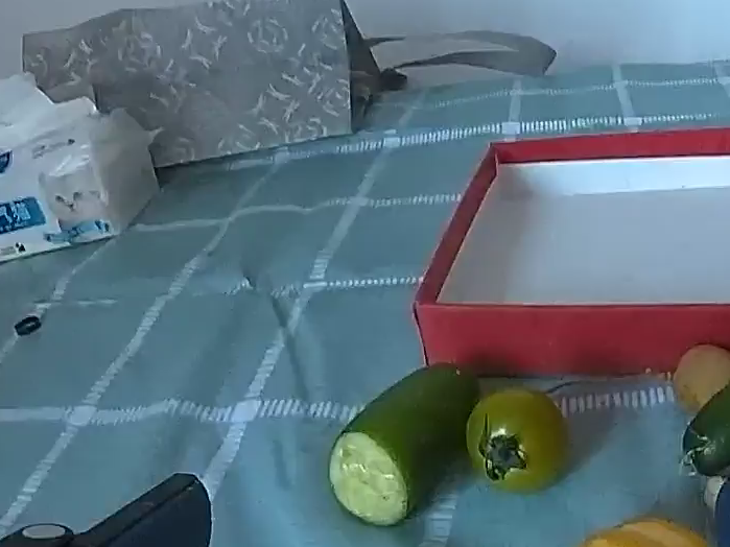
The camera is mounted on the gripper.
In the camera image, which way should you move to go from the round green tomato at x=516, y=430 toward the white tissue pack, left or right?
left

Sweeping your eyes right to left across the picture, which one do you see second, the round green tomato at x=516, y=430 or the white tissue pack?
the white tissue pack

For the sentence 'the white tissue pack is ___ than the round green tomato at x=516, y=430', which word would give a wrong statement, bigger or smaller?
smaller

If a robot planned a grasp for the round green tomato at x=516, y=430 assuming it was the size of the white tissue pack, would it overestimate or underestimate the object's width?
overestimate

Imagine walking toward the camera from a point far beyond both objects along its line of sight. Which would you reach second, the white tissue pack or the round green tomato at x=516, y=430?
the round green tomato

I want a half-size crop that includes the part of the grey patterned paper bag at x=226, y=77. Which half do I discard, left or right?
right

